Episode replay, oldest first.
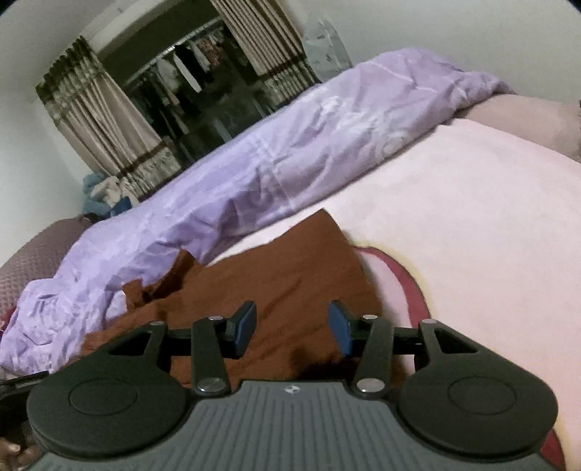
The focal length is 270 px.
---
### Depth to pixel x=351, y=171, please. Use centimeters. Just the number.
42.1

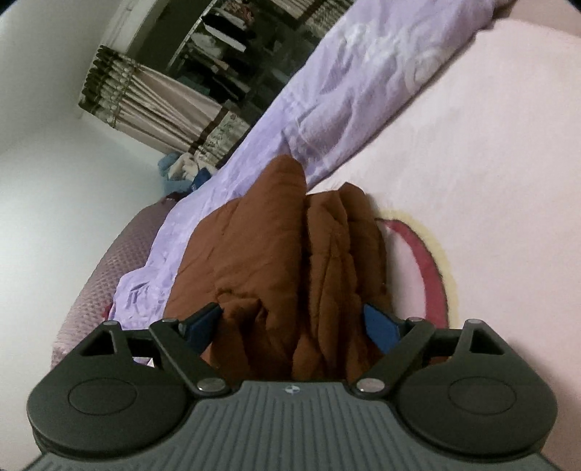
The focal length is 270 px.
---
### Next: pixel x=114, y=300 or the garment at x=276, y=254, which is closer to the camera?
garment at x=276, y=254

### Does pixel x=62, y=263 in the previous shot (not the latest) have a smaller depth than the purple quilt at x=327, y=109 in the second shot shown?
No

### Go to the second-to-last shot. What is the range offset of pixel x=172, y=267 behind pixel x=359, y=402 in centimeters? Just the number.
37.5

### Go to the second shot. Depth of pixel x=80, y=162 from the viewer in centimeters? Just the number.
205.2

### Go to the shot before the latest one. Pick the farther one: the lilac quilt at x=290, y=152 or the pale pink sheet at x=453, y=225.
lilac quilt

